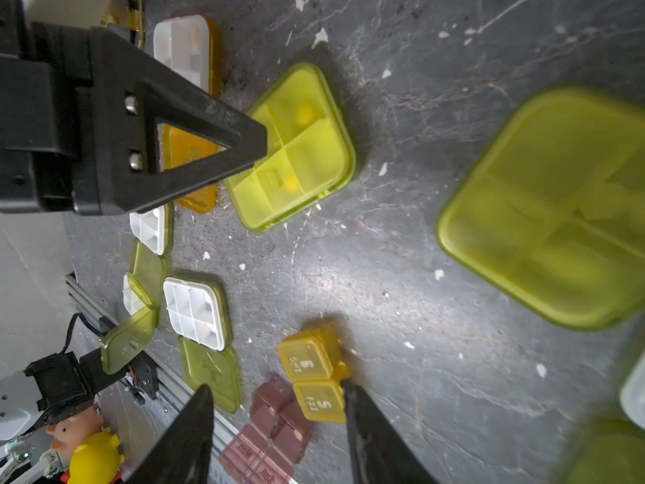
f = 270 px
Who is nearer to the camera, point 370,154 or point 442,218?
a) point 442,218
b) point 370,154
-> a
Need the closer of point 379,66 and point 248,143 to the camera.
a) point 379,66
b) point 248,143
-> b
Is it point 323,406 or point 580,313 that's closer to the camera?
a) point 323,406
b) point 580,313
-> b
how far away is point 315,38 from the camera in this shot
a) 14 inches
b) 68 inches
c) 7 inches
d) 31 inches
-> c
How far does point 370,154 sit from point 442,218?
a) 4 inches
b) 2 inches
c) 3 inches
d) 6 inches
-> b
